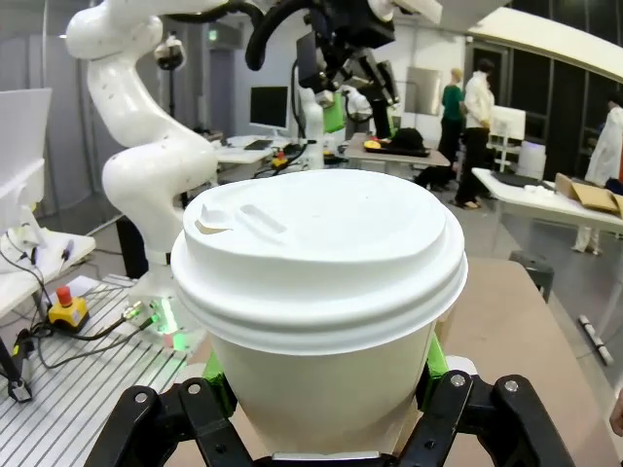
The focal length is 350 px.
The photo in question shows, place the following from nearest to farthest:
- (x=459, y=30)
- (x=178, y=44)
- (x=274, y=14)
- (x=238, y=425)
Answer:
(x=274, y=14) < (x=238, y=425) < (x=178, y=44) < (x=459, y=30)

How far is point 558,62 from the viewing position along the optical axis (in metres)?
4.83

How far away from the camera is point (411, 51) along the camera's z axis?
5450mm

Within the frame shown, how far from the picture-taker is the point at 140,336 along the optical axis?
69.2 cm

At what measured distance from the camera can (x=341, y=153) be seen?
8.370 feet

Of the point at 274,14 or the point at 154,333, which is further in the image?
the point at 154,333

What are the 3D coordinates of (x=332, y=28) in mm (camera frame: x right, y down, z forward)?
(23, -226, 331)

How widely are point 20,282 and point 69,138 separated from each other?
2.48 meters

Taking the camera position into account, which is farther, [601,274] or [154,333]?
[601,274]

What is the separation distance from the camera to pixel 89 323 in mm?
714

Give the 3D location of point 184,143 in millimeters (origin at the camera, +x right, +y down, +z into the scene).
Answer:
(-239, -184, 627)

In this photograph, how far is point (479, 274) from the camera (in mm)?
713

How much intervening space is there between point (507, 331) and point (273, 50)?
626.3cm

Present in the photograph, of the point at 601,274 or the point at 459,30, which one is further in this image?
the point at 459,30

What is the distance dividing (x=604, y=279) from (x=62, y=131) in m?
4.96

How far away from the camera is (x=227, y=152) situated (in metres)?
2.28

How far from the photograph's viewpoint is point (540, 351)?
1.555ft

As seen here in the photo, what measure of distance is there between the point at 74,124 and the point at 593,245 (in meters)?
5.32

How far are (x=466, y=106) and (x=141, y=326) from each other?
400.1 centimetres

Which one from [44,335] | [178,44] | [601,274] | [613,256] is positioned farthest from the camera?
[613,256]

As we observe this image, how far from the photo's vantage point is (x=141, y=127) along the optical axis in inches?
23.41

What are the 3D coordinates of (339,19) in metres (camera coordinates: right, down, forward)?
(0.030, -0.232, 0.323)

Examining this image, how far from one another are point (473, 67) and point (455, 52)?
0.43 m
